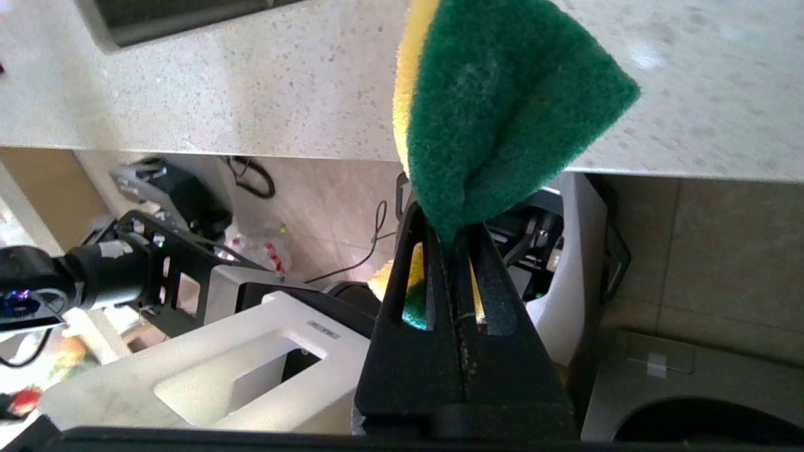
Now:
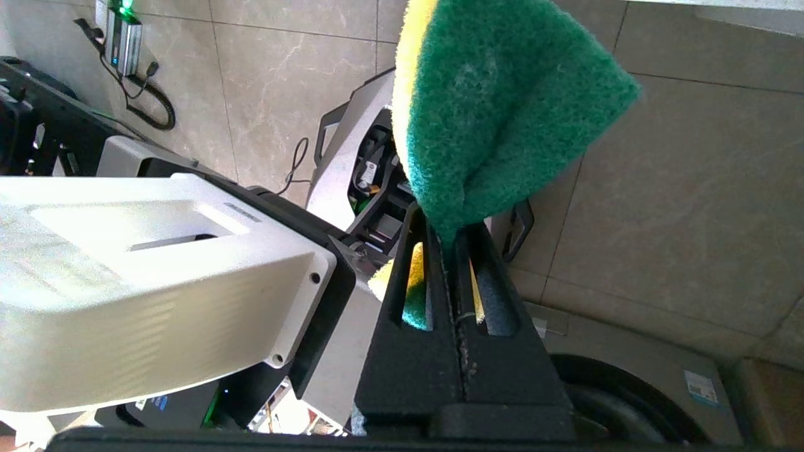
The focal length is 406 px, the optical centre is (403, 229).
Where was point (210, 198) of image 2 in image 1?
[295, 320]
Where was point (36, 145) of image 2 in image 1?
[165, 275]
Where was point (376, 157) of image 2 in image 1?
hidden
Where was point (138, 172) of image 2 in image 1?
[237, 299]
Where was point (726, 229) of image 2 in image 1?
out of view
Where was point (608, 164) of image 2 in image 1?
[714, 178]
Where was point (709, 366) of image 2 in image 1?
out of view
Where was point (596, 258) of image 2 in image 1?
[717, 283]
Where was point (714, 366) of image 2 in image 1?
out of view
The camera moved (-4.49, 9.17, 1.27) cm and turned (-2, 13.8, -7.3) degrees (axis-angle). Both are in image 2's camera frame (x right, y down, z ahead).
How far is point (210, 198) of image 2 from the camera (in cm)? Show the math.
In image 1: (295, 320)
Lens distortion: small
Without the rotation = (295, 320) rotated by (2, -13.8, 7.3) degrees = (171, 291)
Disparity in y = 291 - 198 = 93 px
Pixels from centre = 291 - 229 = 62 px
Depth = (focal length · move down - pixels from centre · move ahead) / disparity = (406 · 9.17 - 62 · 1.27) / 93 = (3723.02 - 78.74) / 93 = 3644.28 / 93 = 39.2 cm
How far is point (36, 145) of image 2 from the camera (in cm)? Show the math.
In image 1: (165, 275)
Lens distortion: small
Without the rotation = (165, 275) rotated by (2, -13.8, 7.3) degrees = (5, 225)
Disparity in y = 225 - 145 = 80 px
Pixels from centre = 225 - 229 = -4 px
Depth = (focal length · move down - pixels from centre · move ahead) / disparity = (406 · 9.17 - (-4) · 1.27) / 80 = (3723.02 - (-5.08)) / 80 = 3728.1 / 80 = 46.6 cm
